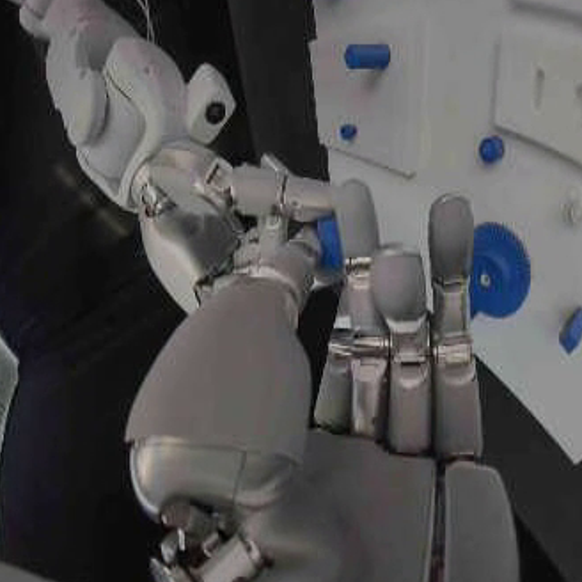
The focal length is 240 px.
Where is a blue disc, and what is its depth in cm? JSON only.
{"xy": [499, 283], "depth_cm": 13.4}
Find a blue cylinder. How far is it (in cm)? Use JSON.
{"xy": [357, 57], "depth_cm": 13.7}
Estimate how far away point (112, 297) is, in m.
1.15
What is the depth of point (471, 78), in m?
0.11
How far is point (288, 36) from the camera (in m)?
0.26
